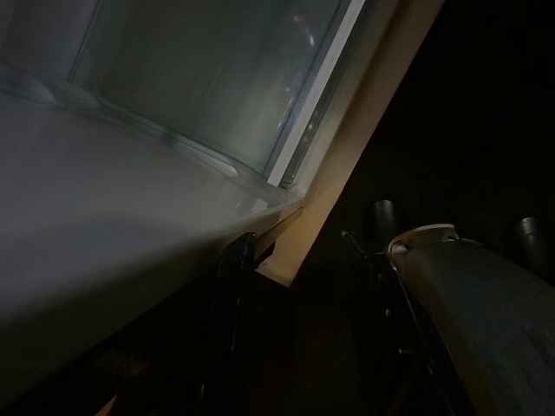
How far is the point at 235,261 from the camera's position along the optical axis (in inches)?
3.45

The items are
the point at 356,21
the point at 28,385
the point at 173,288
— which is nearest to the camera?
the point at 28,385

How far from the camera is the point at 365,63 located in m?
0.571

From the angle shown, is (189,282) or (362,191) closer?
(189,282)

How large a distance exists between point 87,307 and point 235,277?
0.031 m

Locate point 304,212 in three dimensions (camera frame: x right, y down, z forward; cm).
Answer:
(4.7, 1.2, 66.7)

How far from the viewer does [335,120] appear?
58.0 cm

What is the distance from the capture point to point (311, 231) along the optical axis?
2.180 feet

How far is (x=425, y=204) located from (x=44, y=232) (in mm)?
641

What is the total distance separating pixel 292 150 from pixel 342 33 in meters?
0.131

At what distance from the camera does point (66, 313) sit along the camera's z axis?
2.55 inches

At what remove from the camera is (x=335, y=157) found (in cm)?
65.4

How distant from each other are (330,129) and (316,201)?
143 millimetres

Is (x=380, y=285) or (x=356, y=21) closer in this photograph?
(x=380, y=285)

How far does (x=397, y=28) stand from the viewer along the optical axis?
0.626m

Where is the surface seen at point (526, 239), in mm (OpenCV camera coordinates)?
(420, 57, 593)

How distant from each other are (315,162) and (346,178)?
0.096m

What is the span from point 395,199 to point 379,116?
154 mm

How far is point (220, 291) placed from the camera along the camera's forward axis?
0.077m

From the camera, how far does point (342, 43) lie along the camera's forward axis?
367 millimetres

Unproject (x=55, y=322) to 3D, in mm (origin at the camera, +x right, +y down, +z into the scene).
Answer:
(-40, 21, 62)

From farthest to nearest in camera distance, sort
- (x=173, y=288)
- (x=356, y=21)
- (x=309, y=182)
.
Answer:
(x=309, y=182), (x=356, y=21), (x=173, y=288)

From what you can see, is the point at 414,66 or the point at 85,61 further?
the point at 414,66
